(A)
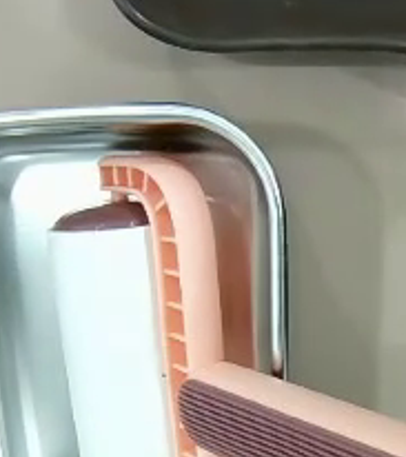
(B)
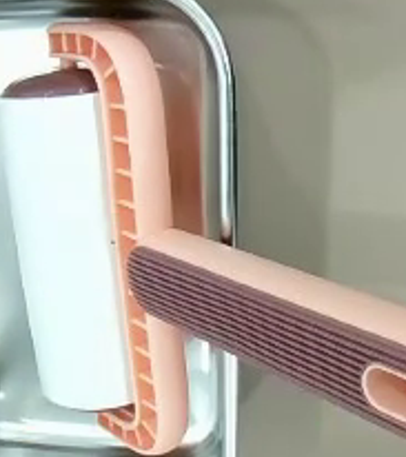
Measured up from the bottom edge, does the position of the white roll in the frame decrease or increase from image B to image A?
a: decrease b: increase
a
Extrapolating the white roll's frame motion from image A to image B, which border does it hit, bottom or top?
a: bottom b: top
b
